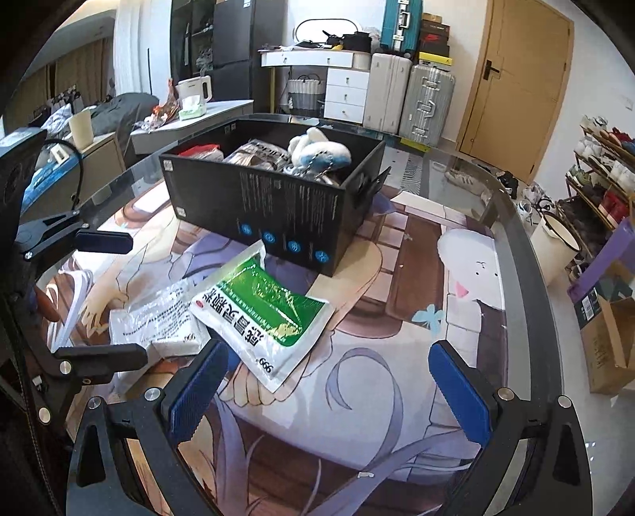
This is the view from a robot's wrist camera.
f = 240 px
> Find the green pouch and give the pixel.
(261,313)
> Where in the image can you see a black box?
(277,210)
